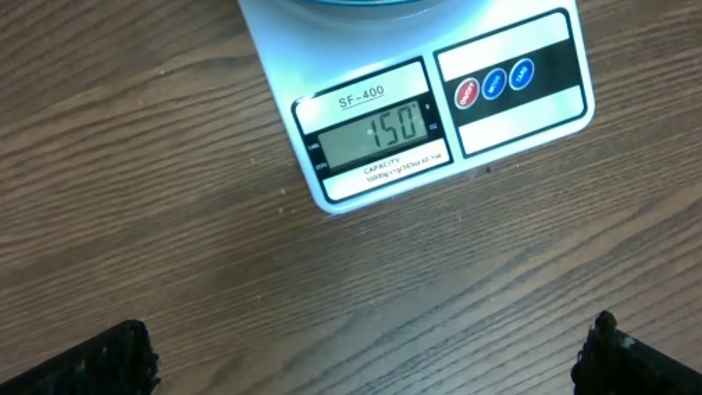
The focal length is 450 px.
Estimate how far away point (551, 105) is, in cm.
22.9
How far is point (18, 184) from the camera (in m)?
0.24
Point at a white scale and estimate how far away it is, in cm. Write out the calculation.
Location: (427, 86)
Opposite edges: (275, 98), (577, 15)
Size in the image = √((577 - 275)² + (98 - 15)²) = 313 px
Physical size ≈ 15.2 cm
Depth = focal length × physical size / size in the image = 450 × 15.2 / 313 = 21.9 cm
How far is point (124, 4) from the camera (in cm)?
23.0
